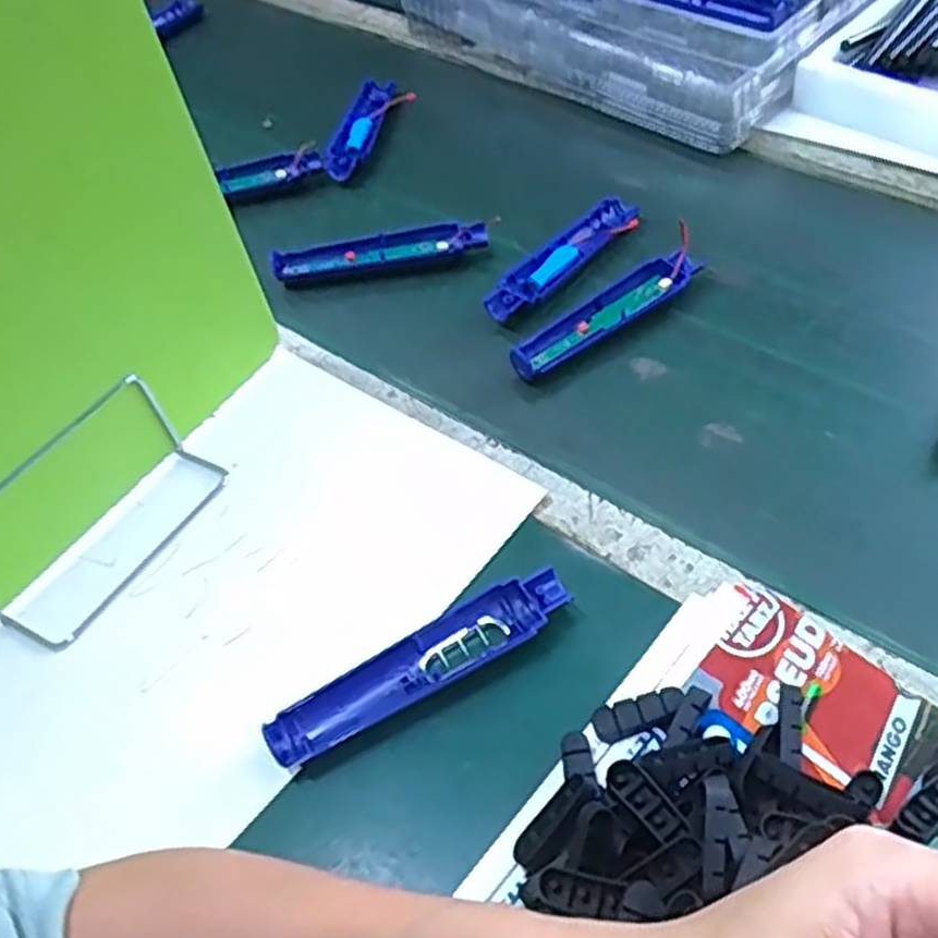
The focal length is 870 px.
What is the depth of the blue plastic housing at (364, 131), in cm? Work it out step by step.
Edge pixels: (391, 82), (333, 180)
True size ≈ 11.1 cm
Size in the image = sqrt((391 - 333)^2 + (180 - 82)^2) = 114 px
Distance from the camera = focal length * true size / size in the image = 870 * 11.1 / 114 = 84.7 cm
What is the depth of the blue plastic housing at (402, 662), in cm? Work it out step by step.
Edge pixels: (268, 749), (562, 583)
True size ≈ 18.4 cm
Size in the image = sqrt((562 - 268)^2 + (749 - 583)^2) = 338 px
Distance from the camera = focal length * true size / size in the image = 870 * 18.4 / 338 = 47.4 cm
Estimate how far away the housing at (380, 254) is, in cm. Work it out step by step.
Edge pixels: (272, 271), (488, 234)
True size ≈ 18.2 cm
Size in the image = sqrt((488 - 272)^2 + (271 - 234)^2) = 219 px
Distance from the camera = focal length * true size / size in the image = 870 * 18.2 / 219 = 72.3 cm
